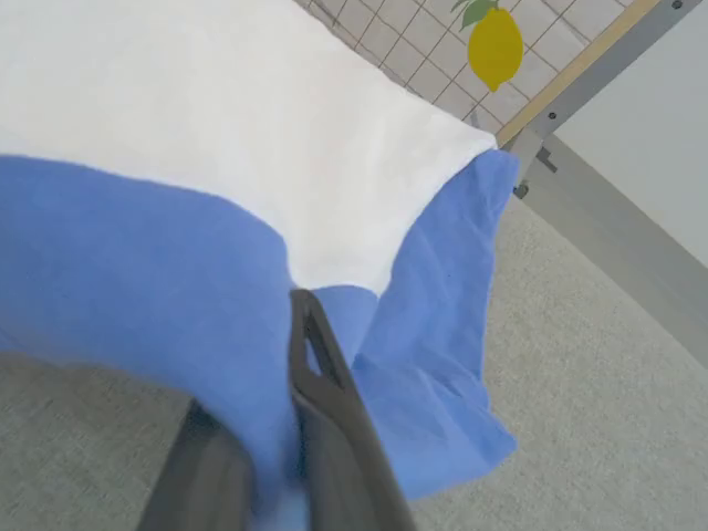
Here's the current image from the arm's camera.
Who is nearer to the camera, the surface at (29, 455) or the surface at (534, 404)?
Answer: surface at (29, 455)
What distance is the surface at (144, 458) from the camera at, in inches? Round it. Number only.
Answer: 6
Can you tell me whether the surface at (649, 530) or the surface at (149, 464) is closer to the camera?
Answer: surface at (149, 464)
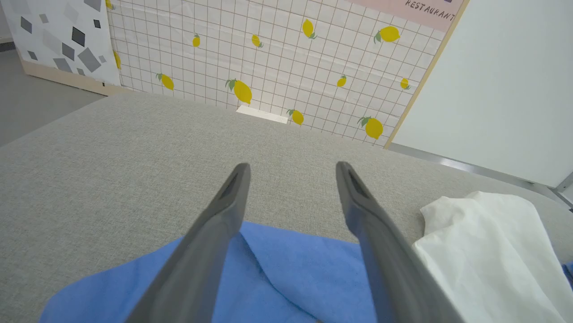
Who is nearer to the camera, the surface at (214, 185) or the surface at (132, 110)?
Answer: surface at (214, 185)
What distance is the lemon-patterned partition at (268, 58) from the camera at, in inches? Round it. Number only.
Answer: 34
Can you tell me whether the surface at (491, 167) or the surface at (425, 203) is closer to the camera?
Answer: surface at (425, 203)
